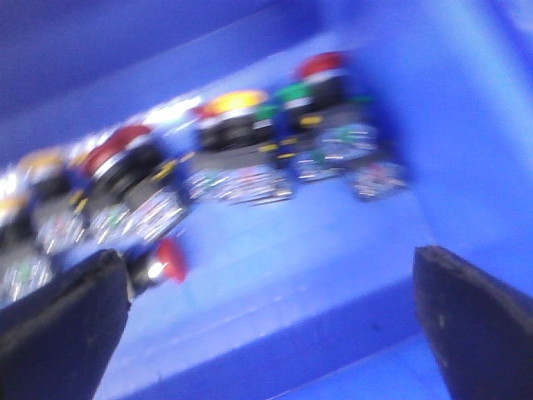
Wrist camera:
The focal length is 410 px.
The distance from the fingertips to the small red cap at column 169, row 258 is 7.7 inches.
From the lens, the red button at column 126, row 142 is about 12.2 inches away.
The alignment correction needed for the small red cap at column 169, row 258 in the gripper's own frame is 2.7 inches left and 3.3 inches down.
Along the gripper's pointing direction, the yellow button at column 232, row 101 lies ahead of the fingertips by 7.9 inches.
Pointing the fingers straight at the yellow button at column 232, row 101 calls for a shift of 0.9 inches left and 0.9 inches up.
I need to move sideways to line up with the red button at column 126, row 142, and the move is 4.0 inches left.
